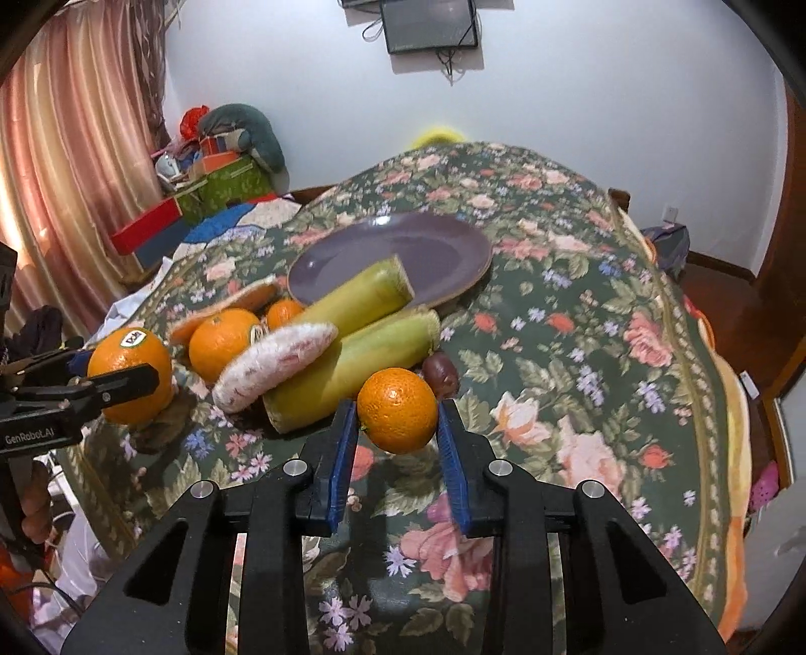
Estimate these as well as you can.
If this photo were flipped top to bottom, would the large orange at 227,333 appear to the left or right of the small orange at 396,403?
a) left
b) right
a)
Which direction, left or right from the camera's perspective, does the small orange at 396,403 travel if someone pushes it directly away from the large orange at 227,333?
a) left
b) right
b)
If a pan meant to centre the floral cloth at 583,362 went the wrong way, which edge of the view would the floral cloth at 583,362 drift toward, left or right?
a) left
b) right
b)
